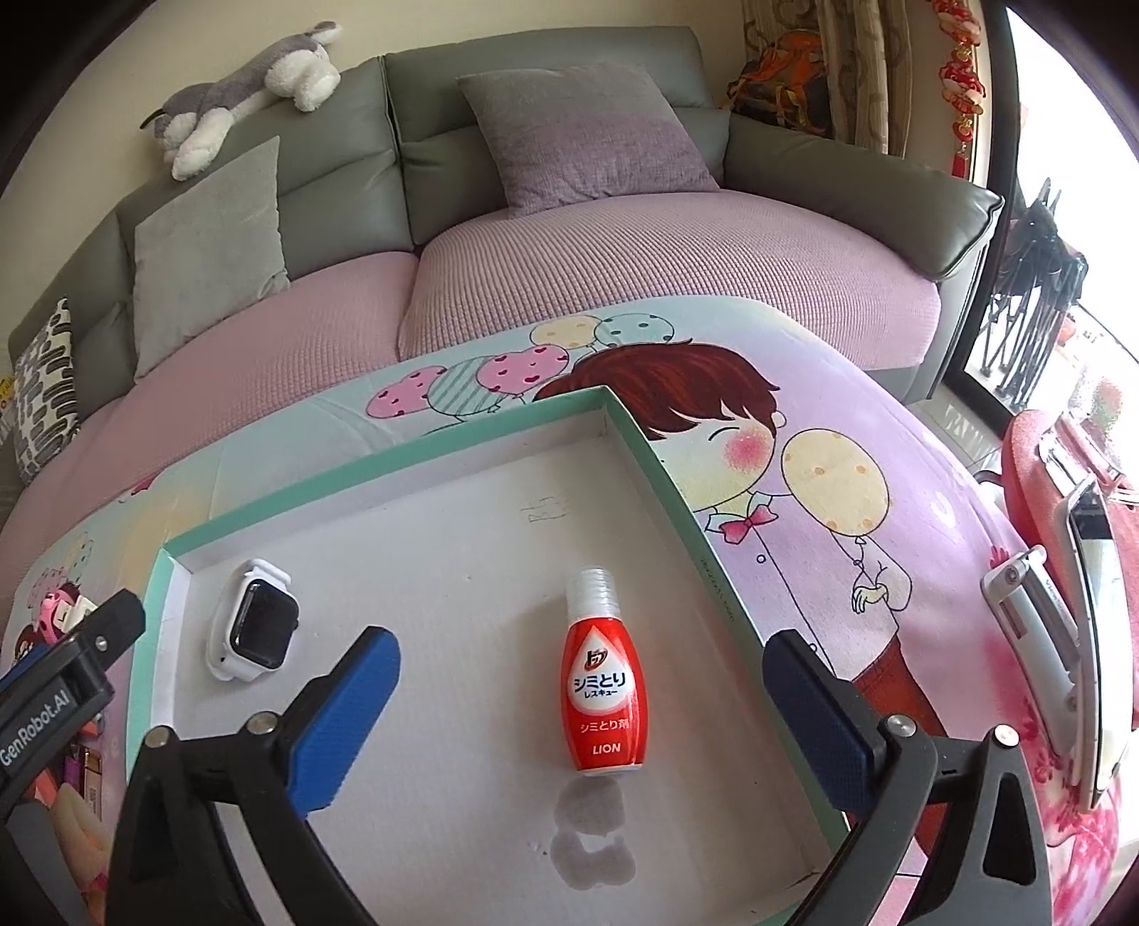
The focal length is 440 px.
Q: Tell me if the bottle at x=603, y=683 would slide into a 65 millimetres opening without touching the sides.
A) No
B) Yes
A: B
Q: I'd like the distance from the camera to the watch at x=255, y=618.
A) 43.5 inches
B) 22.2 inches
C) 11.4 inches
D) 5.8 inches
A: D
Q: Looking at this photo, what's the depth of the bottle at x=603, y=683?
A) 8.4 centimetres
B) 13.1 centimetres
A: B
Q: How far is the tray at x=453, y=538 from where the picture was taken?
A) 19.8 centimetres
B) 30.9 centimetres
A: A
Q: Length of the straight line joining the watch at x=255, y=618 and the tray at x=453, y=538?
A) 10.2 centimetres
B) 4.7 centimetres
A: A
